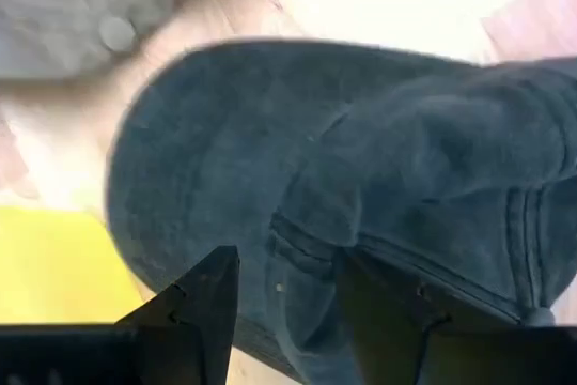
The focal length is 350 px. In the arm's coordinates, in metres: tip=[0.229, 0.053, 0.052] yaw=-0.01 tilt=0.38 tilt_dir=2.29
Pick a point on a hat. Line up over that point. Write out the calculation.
Hat: pixel (358, 139)
Going straight down, the gripper lands at: (289, 246)
Error right in the image ~ 0.022 m
Error up in the image ~ 0.036 m
Image right, in the arm's axes = (cos(yaw), sin(yaw)) = (cos(-0.01), sin(-0.01)) = (1.000, -0.010)
Image up, in the arm's axes = (-sin(yaw), cos(yaw)) = (0.010, 1.000)
Move = error right * image right + error up * image up = 0.022 * (1.000, -0.010) + 0.036 * (0.010, 1.000) = (0.022, 0.036) m
Goal = tip + move = (0.229, 0.053) + (0.022, 0.036) = (0.251, 0.089) m
Length of the move = sqrt(0.022**2 + 0.036**2) = 0.042 m
Lined up already (within 0.02 m)? 0.042 >= 0.02, so no
